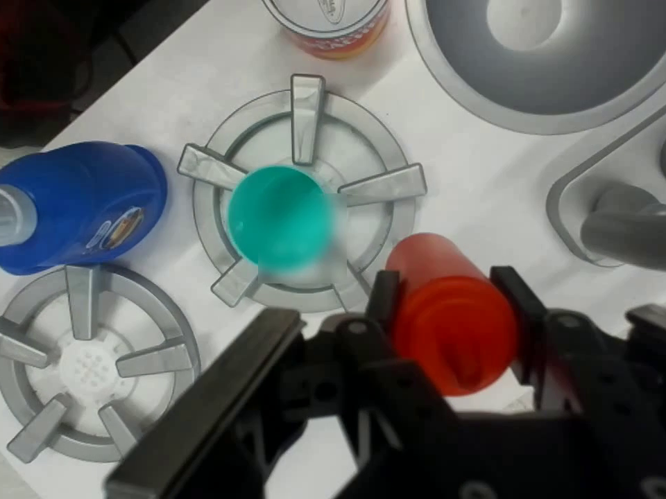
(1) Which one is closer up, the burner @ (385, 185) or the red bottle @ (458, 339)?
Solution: The red bottle.
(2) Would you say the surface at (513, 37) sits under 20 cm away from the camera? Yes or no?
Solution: no
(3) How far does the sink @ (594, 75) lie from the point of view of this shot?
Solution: Looks like 29.2 cm.
